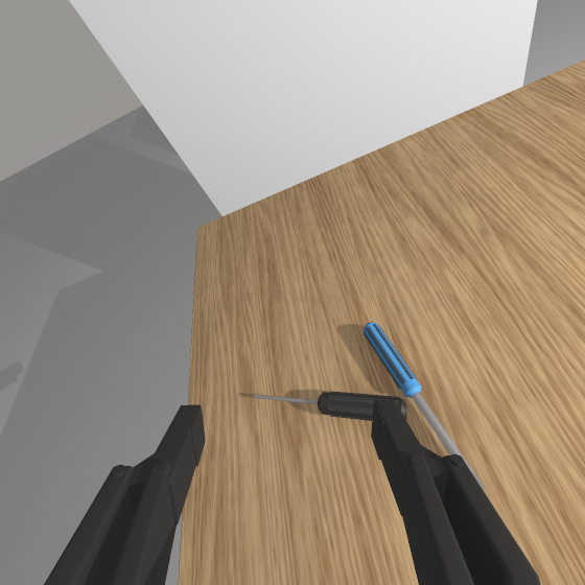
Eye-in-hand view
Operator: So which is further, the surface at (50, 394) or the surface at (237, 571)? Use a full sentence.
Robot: Between the surface at (50, 394) and the surface at (237, 571), the more distant from the lens is the surface at (50, 394).
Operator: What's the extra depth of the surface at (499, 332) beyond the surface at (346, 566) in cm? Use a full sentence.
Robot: With the surface at (346, 566) set to zero depth, the surface at (499, 332) sits at 4.9 cm.
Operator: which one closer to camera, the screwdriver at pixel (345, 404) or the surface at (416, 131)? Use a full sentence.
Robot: In this photo, of the screwdriver at pixel (345, 404) and the surface at (416, 131), the one closer to the camera is the screwdriver at pixel (345, 404).
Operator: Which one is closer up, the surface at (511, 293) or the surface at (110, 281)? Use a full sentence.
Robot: The surface at (511, 293) and the surface at (110, 281) differ in depth, and the closer of them is the surface at (511, 293).
